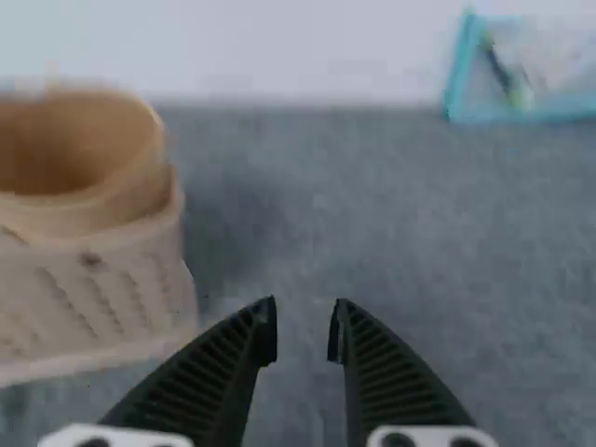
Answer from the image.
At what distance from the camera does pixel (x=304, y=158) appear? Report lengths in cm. About 40.4 centimeters.
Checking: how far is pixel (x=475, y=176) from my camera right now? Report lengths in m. About 0.421 meters.
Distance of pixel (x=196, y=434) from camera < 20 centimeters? Yes.
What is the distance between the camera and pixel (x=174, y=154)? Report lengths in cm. About 38.8 centimeters.
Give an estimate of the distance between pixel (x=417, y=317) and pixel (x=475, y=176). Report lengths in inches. About 6.8 inches.
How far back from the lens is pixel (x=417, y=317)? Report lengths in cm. About 32.7 centimeters.
